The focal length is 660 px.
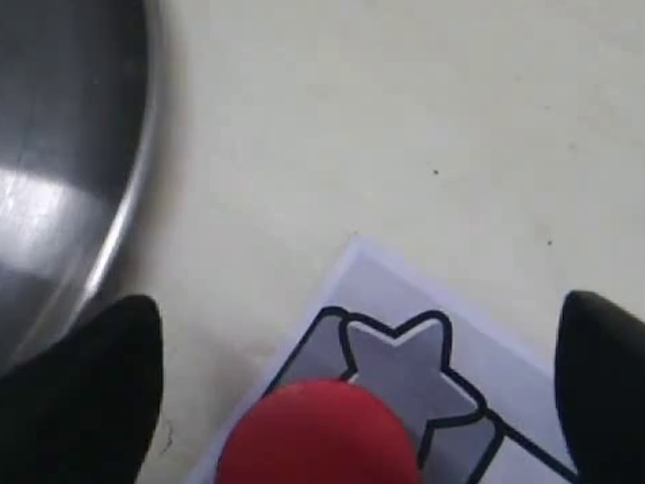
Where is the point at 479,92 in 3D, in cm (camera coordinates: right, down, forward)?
(4.5, -4.3, 18.8)

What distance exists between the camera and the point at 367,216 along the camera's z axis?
18.1 centimetres

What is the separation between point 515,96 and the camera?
0.188 meters

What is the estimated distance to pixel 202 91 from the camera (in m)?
0.192

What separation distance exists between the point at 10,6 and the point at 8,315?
0.302 ft

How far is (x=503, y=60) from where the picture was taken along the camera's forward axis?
19.1cm

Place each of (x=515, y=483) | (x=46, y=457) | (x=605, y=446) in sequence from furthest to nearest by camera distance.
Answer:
(x=515, y=483), (x=605, y=446), (x=46, y=457)

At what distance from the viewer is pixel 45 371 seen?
89 millimetres

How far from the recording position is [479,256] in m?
0.177

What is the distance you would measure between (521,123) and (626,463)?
11.0cm

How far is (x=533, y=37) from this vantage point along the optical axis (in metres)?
0.192

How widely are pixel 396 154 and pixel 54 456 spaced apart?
0.124 meters

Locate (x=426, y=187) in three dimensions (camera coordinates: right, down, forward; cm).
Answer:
(2.9, -1.5, 18.2)

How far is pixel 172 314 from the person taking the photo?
0.177 metres

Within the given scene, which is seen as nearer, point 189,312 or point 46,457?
point 46,457

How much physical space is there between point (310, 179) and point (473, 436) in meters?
0.078

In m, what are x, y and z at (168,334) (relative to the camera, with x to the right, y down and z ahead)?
(-0.040, 0.024, 0.176)

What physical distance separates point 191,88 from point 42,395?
0.126m

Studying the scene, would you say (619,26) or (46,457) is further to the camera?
(619,26)

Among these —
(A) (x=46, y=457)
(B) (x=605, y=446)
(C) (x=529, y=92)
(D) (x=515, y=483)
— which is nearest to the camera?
(A) (x=46, y=457)

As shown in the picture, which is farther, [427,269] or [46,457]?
[427,269]

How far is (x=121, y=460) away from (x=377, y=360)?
0.259 ft

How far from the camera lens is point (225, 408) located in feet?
0.559
